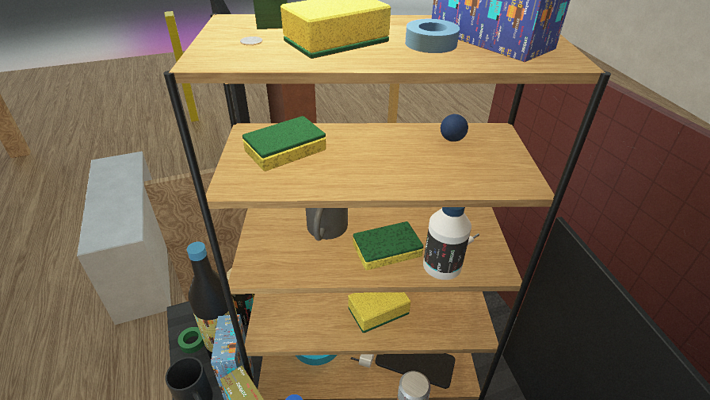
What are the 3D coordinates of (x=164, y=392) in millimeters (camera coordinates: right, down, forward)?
(-775, 782, 1782)

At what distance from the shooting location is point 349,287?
639mm

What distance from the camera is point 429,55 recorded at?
0.472 metres

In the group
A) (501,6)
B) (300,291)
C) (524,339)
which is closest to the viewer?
(501,6)

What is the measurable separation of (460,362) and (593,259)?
0.478 metres

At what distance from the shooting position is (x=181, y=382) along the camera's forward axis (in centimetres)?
84.5

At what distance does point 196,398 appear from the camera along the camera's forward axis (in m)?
0.769

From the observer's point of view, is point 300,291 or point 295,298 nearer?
point 300,291

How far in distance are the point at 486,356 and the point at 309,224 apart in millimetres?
506

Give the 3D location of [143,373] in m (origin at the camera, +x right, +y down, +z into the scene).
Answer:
(-0.890, 0.730, 1.846)

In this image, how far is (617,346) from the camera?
49.0cm

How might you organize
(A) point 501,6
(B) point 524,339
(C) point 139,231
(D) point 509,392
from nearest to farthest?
(A) point 501,6 < (B) point 524,339 < (D) point 509,392 < (C) point 139,231

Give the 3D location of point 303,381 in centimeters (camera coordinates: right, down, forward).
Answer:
(-10.1, 35.9, 86.9)

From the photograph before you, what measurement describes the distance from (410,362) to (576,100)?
595mm

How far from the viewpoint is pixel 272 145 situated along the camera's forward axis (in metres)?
0.582

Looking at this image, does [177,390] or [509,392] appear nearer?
[177,390]

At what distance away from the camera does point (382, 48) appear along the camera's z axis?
48.8cm

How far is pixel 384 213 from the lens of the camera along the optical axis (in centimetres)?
77.0

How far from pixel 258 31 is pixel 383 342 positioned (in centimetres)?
52.8

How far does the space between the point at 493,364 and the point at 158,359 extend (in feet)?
5.321

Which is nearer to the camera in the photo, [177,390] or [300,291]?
[300,291]

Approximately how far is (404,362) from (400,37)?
646 mm

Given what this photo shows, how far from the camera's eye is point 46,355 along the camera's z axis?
190.7 centimetres
